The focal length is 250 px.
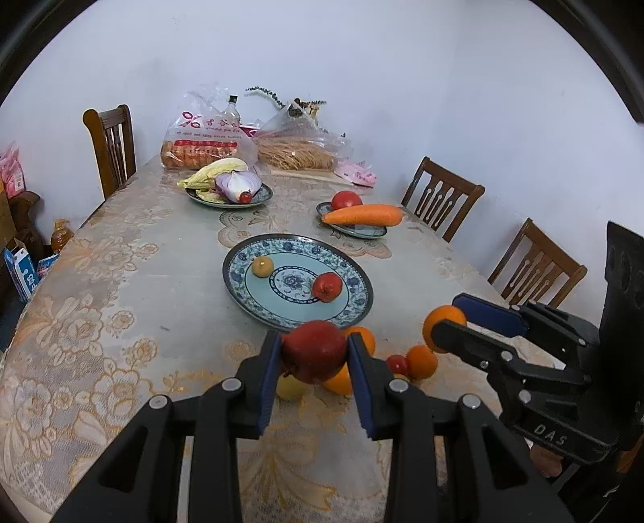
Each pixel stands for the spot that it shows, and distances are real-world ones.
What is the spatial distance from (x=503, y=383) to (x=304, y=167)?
761 millimetres

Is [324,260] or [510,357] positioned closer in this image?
[510,357]

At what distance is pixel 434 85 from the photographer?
3.614 feet

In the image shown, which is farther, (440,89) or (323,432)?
(440,89)

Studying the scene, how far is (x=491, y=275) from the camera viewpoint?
3.078 ft

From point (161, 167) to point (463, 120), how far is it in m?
1.595

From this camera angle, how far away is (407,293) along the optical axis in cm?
34.2

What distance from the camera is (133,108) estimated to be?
2.445 ft

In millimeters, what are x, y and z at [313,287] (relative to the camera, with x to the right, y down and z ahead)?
(2, 14, 269)

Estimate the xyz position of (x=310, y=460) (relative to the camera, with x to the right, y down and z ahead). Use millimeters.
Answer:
(0, 132, 139)

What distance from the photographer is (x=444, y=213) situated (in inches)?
43.33

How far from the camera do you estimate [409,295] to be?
33.9 cm

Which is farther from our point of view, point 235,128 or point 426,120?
point 426,120

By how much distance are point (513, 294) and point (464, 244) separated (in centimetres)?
45.5

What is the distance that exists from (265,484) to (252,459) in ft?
0.068

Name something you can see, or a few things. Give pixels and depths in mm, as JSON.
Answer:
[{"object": "table", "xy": [121, 282], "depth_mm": 217}, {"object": "blue patterned plate", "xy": [250, 298], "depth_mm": 246}, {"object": "small yellow fruit", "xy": [263, 266], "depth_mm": 267}, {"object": "small red fruit", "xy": [327, 287], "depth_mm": 259}, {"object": "red apple", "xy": [315, 351], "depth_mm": 104}]

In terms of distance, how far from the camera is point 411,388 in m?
0.074

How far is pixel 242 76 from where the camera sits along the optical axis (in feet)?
2.802
